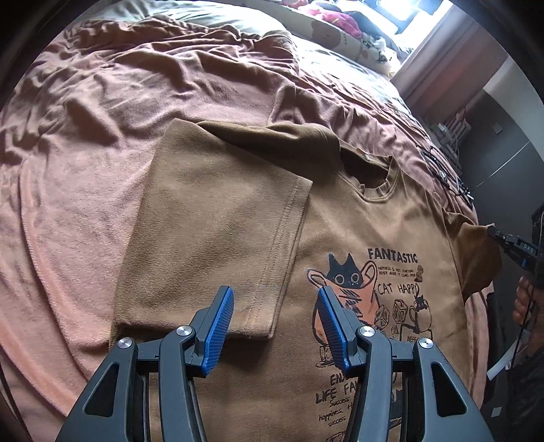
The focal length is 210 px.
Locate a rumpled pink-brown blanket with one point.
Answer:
(85, 169)

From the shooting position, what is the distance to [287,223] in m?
0.203

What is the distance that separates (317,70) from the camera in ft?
1.540

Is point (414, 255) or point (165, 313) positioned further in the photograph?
point (414, 255)

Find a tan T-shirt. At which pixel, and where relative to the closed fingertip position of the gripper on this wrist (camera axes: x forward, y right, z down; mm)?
(390, 217), offset (148, 177, -62)

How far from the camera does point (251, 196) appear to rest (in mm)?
202

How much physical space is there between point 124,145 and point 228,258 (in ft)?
0.602

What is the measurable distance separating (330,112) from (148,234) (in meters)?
0.311

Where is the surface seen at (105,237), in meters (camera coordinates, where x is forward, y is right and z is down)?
(0.136, -0.143, 0.001)

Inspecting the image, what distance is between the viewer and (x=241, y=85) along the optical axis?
0.872 ft

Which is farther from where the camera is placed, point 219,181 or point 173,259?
point 219,181

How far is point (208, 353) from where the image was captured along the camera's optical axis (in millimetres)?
68

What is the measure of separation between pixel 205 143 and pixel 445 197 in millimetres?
539

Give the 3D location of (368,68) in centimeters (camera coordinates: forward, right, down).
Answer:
(83.2, 55.8, -98.0)

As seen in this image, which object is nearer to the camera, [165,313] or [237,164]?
[165,313]

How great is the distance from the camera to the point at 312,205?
22.8 cm

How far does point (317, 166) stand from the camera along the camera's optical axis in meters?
0.248

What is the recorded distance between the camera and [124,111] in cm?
18.1

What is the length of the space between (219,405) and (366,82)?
3.400 feet
